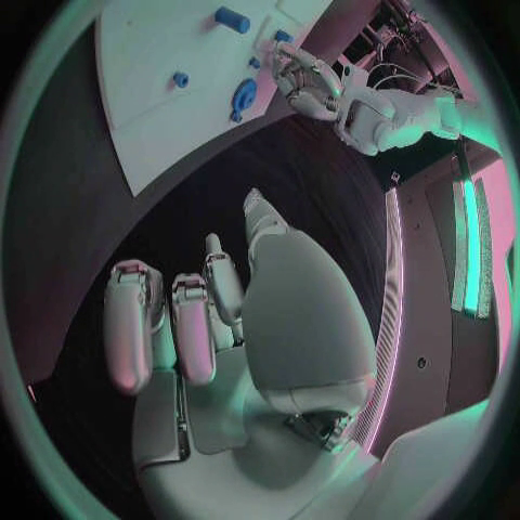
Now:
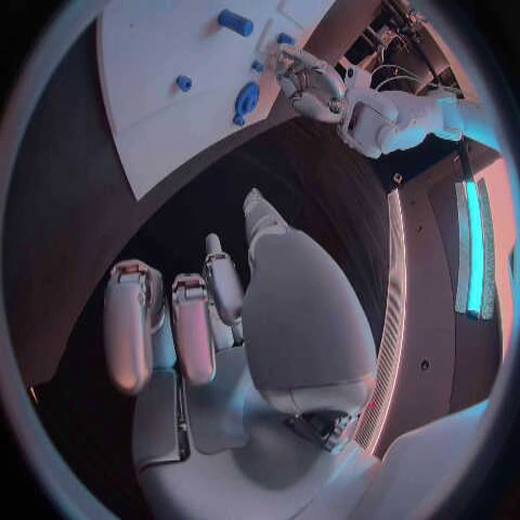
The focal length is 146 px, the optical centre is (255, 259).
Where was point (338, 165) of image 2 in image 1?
[336, 164]
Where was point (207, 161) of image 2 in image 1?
[204, 159]
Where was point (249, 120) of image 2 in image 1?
[246, 117]
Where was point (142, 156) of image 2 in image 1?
[139, 152]
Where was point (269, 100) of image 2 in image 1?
[266, 97]
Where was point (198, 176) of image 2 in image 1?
[195, 173]
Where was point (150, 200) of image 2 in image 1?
[147, 197]
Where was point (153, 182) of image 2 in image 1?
[150, 179]
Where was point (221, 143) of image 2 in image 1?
[218, 140]
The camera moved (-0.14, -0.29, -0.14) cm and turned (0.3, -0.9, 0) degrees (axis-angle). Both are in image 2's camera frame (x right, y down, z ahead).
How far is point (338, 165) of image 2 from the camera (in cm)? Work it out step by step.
Match in image 1: (336, 164)
Lens distortion: too large to triangulate
Depth by eye ≈ 120.5 cm
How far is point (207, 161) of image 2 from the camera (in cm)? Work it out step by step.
Match in image 1: (204, 159)
Lens distortion: too large to triangulate
Depth by eye ≈ 31.2 cm
